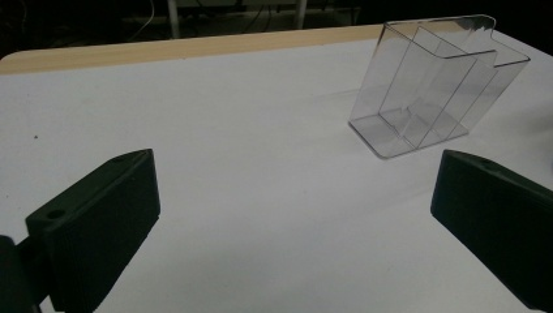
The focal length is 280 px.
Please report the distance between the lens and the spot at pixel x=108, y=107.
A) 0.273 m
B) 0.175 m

A)

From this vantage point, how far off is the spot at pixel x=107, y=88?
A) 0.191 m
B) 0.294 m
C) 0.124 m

B)

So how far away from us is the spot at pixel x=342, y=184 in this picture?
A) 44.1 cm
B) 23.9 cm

B)

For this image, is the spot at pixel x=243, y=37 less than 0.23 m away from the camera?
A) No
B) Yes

A)

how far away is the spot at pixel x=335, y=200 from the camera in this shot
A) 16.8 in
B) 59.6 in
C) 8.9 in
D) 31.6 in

C)

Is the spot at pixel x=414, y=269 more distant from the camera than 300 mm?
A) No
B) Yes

A)

